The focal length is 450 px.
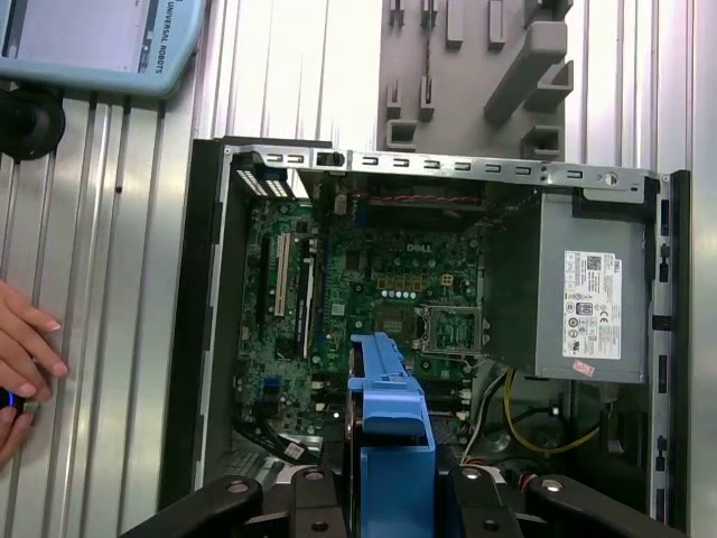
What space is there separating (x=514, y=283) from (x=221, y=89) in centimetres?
38.6

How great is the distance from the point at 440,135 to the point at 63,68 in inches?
16.41

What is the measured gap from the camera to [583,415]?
441 millimetres

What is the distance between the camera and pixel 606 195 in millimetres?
319

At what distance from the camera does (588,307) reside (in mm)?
324

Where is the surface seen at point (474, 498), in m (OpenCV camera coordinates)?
(0.028, 0.052, 0.104)

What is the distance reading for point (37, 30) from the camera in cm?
48.0

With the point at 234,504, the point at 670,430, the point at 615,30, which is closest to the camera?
the point at 234,504

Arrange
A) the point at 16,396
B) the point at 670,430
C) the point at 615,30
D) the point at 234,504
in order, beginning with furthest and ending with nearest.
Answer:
the point at 615,30 → the point at 16,396 → the point at 670,430 → the point at 234,504

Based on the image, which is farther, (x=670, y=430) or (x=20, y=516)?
(x=20, y=516)

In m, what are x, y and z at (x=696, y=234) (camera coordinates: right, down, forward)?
(0.375, -0.045, 0.484)

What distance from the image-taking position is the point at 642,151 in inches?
19.43

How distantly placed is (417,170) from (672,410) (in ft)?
0.81

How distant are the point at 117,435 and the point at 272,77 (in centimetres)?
43.3

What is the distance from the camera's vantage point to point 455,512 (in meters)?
0.10

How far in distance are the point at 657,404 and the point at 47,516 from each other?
590 millimetres

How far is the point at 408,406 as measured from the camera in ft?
0.43

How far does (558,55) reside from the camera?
13.97 inches

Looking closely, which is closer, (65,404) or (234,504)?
(234,504)

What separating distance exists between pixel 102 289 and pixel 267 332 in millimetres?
196

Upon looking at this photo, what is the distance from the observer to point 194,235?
0.31 metres

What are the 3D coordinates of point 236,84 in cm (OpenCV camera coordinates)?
(-13.7, -21.9, 50.6)

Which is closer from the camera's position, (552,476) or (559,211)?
(552,476)
